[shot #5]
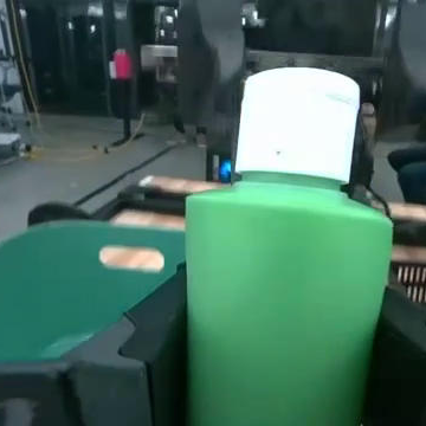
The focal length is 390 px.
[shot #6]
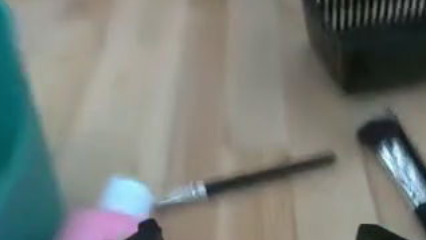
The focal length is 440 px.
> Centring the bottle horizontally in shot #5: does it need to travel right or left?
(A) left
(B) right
A
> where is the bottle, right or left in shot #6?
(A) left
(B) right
A
